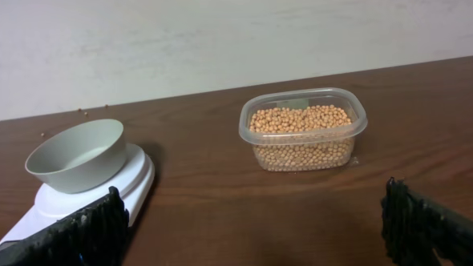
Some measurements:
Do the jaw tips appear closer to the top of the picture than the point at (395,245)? yes
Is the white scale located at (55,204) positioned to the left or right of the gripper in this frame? left
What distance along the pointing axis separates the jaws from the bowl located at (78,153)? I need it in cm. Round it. around 26 cm
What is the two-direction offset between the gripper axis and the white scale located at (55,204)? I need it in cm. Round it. left: 24 cm and down: 16 cm
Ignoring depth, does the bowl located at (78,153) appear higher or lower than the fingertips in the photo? higher
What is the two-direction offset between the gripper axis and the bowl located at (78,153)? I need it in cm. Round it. left: 25 cm and down: 13 cm
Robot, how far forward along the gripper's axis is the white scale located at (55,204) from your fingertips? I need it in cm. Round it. around 17 cm
